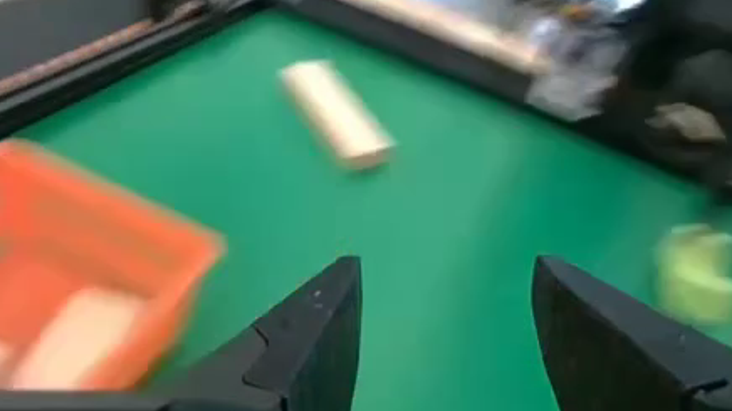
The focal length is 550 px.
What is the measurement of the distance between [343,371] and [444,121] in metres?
0.383

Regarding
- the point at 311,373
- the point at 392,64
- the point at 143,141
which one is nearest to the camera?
the point at 311,373

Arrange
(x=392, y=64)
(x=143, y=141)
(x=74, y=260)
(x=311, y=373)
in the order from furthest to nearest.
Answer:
(x=392, y=64) → (x=143, y=141) → (x=74, y=260) → (x=311, y=373)

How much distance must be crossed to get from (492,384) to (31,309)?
0.217 m

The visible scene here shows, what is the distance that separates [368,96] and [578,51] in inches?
10.45

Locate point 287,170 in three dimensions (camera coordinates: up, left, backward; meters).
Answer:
(0.023, 0.051, -0.363)

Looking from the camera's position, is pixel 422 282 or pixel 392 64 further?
pixel 392 64

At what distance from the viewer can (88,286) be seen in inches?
10.00

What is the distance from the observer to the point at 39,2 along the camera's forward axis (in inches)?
83.87

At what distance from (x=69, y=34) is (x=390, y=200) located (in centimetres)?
205.2

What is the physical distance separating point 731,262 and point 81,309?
41.9cm

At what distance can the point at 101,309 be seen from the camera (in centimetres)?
23.6

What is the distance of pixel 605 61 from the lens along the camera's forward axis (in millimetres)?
545

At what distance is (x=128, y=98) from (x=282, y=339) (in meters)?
0.361

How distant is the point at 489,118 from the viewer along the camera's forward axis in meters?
0.474

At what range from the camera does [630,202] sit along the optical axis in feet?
1.382

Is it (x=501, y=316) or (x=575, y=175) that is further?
(x=575, y=175)

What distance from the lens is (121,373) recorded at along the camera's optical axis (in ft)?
0.632

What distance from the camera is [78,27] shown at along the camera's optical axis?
2.045m

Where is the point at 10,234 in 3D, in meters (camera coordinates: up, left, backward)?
(-0.013, 0.157, -0.248)

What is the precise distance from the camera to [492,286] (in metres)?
0.322

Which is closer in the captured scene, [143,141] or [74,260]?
[74,260]

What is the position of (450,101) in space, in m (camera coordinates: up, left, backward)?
(0.093, -0.076, -0.481)
